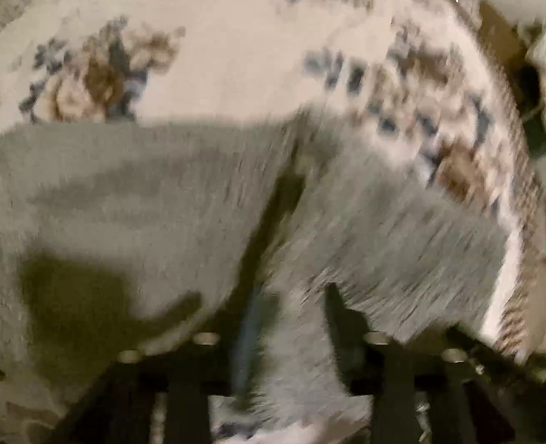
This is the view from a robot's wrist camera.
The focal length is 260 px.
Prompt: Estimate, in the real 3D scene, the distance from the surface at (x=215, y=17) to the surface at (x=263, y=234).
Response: ~24.7 cm.

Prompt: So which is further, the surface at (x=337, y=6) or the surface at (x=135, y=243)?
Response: The surface at (x=337, y=6).

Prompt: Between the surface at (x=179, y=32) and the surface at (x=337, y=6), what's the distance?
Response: ~24.1 cm.

